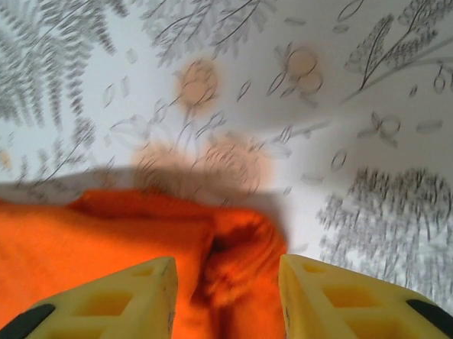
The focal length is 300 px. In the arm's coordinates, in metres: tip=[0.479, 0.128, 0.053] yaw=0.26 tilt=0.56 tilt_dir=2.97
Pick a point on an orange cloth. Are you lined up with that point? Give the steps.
Orange cloth: at (40, 251)
Spot straight below the gripper: (264, 230)
Gap right in the image ≈ -0.147 m
Gap up in the image ≈ -0.044 m
Image right, in the arm's axes = (cos(yaw), sin(yaw)) = (cos(0.26), sin(0.26)) = (0.966, 0.257)
Image up, in the arm's axes = (-sin(yaw), cos(yaw)) = (-0.257, 0.966)
Move = gap right × image right + gap up × image up = -0.147 × (0.966, 0.257) + (-0.044) × (-0.257, 0.966) = (-0.131, -0.080) m
New position = tip + move = (0.479, 0.128) + (-0.131, -0.080) = (0.348, 0.048) m
Distance to move = √((-0.131)² + (-0.080)²) = 0.153 m
Lined up (within 0.02 m)? 0.153 ≥ 0.02, so no
